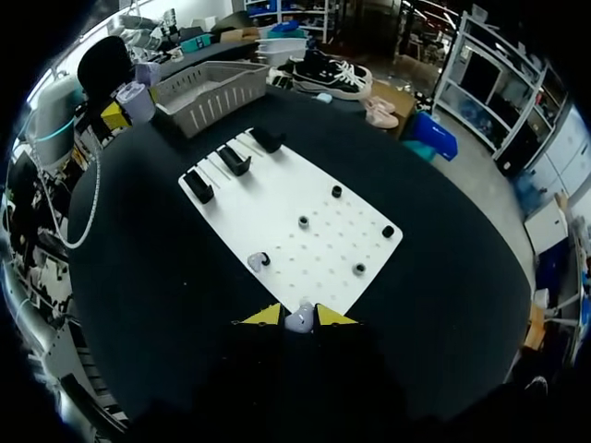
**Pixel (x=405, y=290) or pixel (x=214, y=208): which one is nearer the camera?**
pixel (x=405, y=290)

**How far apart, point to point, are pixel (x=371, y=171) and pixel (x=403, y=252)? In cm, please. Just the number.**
13.0

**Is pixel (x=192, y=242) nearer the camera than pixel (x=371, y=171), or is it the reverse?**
pixel (x=192, y=242)

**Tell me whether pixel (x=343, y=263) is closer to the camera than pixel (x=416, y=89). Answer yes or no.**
yes

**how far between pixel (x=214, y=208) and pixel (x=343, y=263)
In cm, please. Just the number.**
17.3

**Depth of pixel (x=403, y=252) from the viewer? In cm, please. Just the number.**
21.6

